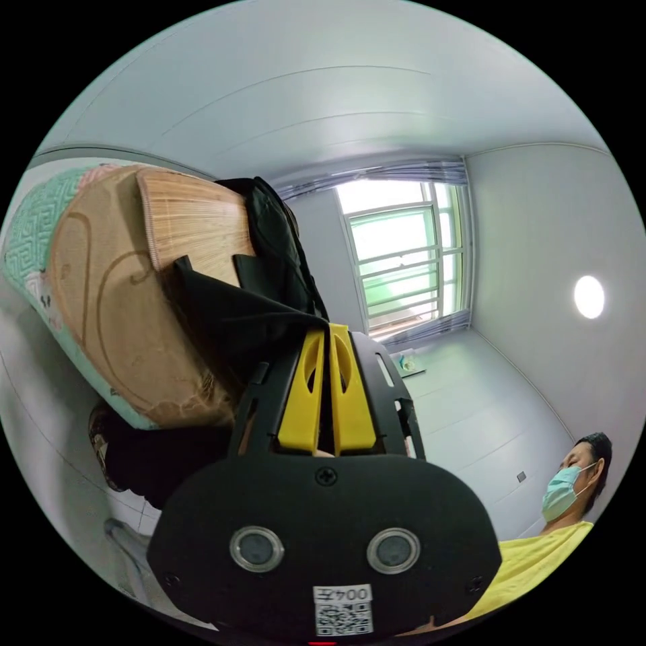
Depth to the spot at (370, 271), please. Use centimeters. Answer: 286.9
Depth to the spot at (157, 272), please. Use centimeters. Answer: 21.6
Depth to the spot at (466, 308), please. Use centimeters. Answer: 300.6
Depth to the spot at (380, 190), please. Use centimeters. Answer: 222.6
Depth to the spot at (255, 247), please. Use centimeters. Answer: 68.0
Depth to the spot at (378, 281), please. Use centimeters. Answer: 297.1
